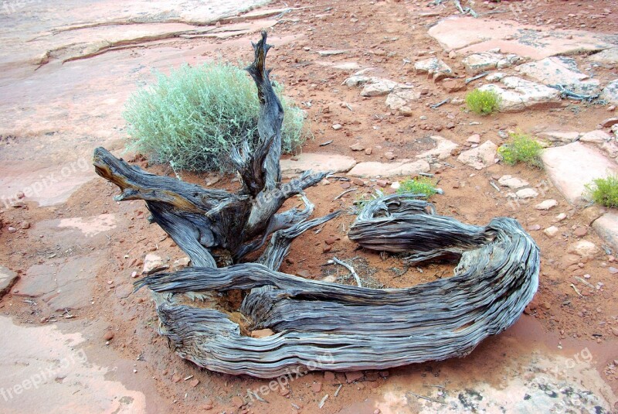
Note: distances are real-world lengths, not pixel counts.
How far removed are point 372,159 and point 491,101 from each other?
1374 millimetres

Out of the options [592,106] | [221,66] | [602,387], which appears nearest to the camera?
[602,387]

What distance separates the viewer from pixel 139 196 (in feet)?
8.97

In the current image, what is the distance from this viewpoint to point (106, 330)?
2.96 meters

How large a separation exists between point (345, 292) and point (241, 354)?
24.2 inches

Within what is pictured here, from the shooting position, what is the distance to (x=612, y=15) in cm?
630

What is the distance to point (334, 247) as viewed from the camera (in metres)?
3.42

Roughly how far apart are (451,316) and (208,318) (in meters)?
1.25

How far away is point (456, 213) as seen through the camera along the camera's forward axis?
3.59 m

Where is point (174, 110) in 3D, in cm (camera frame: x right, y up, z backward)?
(-122, 88, -447)

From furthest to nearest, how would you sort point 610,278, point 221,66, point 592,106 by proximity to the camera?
point 221,66 > point 592,106 > point 610,278

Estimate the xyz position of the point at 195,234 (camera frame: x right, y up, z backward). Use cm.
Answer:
(-71, -17, -306)

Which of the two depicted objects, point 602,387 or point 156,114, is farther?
point 156,114

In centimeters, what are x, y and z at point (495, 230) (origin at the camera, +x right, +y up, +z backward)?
(111, -14, -292)

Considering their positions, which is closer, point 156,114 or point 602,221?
point 602,221

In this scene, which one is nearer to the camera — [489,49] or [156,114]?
[156,114]

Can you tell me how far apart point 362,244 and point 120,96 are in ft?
14.7

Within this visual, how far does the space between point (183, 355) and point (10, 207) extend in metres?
2.78

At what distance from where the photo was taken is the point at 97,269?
352 centimetres

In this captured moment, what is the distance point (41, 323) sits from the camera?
3086 mm

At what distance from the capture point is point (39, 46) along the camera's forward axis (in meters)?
8.64

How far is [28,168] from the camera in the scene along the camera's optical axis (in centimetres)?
498

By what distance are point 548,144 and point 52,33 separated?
29.9 ft
